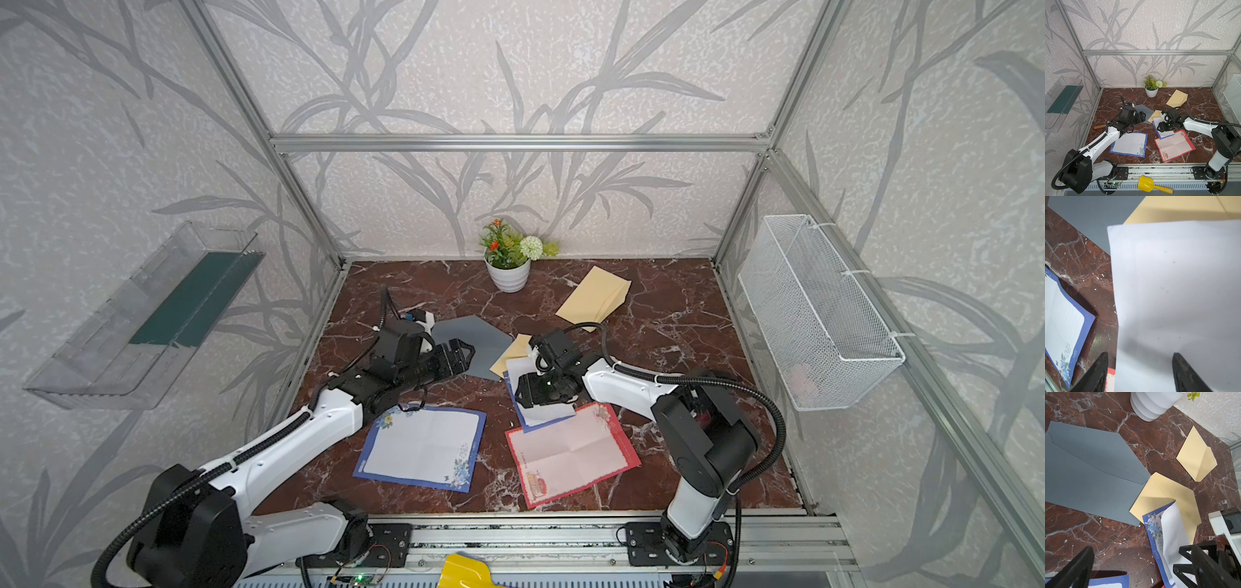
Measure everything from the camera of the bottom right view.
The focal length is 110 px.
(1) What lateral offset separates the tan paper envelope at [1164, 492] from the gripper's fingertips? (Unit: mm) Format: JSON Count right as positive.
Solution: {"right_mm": 63}
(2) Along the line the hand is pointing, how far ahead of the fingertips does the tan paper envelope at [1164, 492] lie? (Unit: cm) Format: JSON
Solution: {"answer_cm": 21.2}
